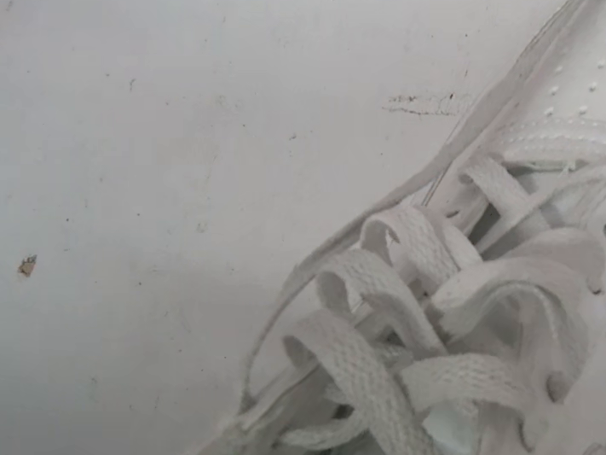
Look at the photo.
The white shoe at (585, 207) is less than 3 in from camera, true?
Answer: no
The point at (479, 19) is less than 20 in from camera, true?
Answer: yes
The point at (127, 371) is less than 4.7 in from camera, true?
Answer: no
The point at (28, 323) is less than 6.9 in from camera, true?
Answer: no
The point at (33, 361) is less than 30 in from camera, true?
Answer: yes
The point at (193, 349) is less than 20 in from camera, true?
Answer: yes
